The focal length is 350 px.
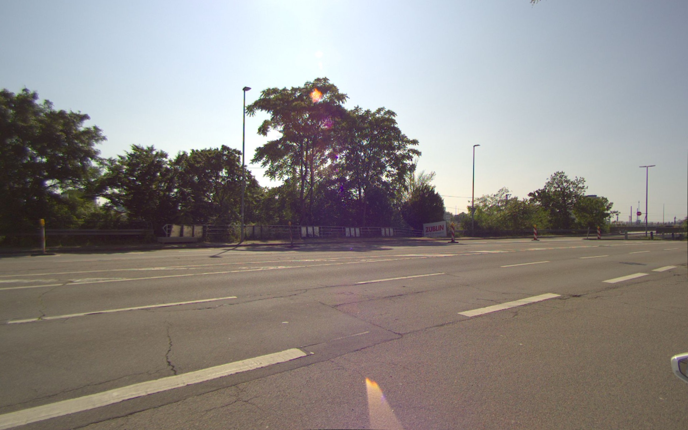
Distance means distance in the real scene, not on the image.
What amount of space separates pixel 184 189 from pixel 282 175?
15275mm

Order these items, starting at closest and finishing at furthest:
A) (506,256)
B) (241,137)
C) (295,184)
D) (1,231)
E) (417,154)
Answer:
(506,256)
(1,231)
(241,137)
(417,154)
(295,184)

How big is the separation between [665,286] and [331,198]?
30.3 m

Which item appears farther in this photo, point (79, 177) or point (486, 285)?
point (79, 177)

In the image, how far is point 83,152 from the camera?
65.0 ft

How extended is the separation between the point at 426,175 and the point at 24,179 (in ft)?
115

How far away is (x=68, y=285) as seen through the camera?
701 cm

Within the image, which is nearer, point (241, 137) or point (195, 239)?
point (195, 239)

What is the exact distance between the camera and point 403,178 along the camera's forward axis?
35.4 meters

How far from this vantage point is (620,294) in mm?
7173

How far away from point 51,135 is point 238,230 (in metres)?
11.1

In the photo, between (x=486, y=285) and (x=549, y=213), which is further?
(x=549, y=213)

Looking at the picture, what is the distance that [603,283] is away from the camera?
8.46 meters

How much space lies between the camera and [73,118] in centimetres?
1922

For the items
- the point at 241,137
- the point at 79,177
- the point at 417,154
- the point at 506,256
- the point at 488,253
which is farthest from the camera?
the point at 417,154

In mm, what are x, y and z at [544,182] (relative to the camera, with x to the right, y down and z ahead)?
(35462, -6000, 63185)

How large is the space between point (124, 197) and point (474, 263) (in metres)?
20.9

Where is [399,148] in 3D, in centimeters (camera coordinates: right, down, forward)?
(552, -692, 3660)

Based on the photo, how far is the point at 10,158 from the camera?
58.2 ft

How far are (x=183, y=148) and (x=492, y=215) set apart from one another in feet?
116

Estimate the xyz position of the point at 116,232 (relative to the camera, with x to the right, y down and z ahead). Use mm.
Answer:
(-13426, 851, 20594)

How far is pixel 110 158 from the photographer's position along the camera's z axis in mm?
22002

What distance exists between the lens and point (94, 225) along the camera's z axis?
20.1 meters
